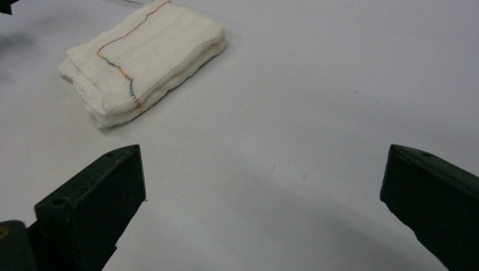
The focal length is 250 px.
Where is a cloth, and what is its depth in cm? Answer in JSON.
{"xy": [141, 60], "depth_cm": 21.3}
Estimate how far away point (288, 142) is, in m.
0.154
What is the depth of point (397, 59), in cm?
17.7
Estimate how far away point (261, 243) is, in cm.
12.2
